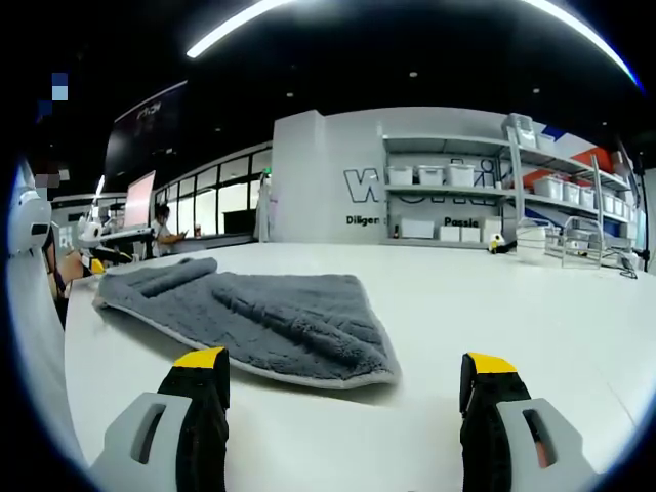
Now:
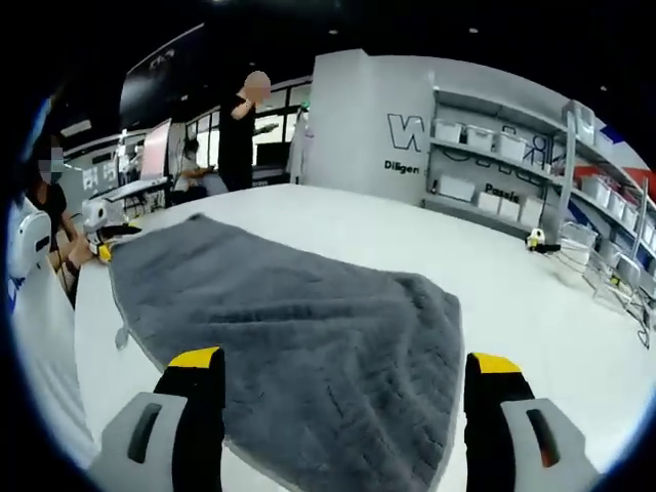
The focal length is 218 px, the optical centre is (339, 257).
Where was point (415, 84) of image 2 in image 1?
[366, 137]
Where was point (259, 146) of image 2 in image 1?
[226, 214]
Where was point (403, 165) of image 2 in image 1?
[364, 218]
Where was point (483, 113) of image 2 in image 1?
[430, 152]
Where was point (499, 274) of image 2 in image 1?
[464, 268]
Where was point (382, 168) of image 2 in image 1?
[345, 224]
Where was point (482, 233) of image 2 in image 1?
[444, 251]
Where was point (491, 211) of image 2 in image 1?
[453, 241]
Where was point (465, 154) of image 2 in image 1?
[420, 194]
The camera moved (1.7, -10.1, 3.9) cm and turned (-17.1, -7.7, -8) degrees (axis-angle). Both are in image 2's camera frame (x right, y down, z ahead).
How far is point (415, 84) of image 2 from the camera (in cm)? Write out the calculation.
In image 1: (366, 137)
Lens distortion: too large to triangulate
Depth by eye ≈ 190.5 cm
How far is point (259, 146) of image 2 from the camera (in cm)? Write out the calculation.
In image 1: (226, 214)
Lens distortion: too large to triangulate
Depth by eye ≈ 380.8 cm
